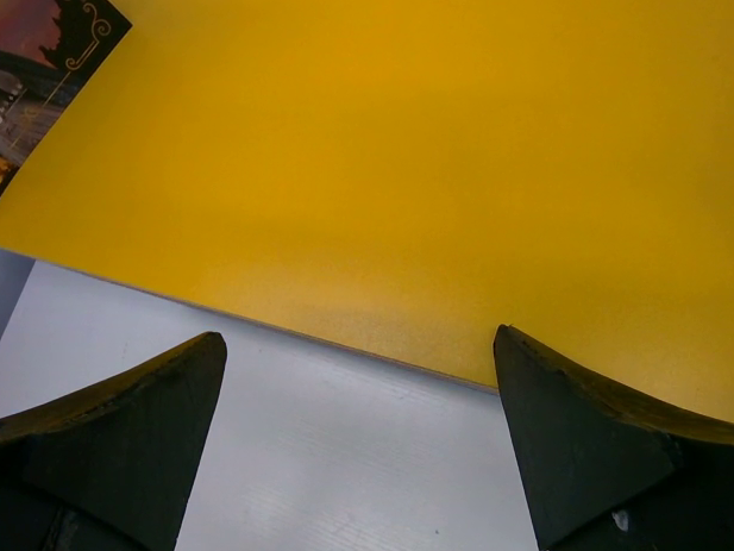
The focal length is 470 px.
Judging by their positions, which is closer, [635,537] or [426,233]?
[635,537]

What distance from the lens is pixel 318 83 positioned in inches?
7.94

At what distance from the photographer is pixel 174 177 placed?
0.705 ft

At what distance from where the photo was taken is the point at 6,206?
0.834 ft

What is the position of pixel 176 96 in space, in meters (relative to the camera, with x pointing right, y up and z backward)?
(-0.093, 0.087, -0.230)

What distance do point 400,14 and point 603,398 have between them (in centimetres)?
17.7

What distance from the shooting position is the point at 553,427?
0.327 ft

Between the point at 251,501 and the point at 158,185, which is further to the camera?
the point at 251,501

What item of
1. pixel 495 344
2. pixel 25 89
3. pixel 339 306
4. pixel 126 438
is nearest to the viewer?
pixel 126 438

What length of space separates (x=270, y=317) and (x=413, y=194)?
72mm

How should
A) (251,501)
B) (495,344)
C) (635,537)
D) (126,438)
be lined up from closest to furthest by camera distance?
1. (635,537)
2. (126,438)
3. (495,344)
4. (251,501)

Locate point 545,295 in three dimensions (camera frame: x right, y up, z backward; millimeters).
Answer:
(57, -6, -148)

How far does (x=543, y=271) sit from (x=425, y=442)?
29.5cm

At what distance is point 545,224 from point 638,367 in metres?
0.05

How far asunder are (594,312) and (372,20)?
0.15 meters

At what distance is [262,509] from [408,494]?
142mm

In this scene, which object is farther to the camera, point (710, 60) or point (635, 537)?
point (710, 60)

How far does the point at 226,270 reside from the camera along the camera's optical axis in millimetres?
196

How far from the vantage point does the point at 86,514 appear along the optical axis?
0.258ft

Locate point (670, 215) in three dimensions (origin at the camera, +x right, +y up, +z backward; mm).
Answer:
(94, 18, -143)

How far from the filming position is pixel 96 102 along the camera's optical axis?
24.9 cm

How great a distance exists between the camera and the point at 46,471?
0.07 meters

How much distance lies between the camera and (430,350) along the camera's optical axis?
15.6cm
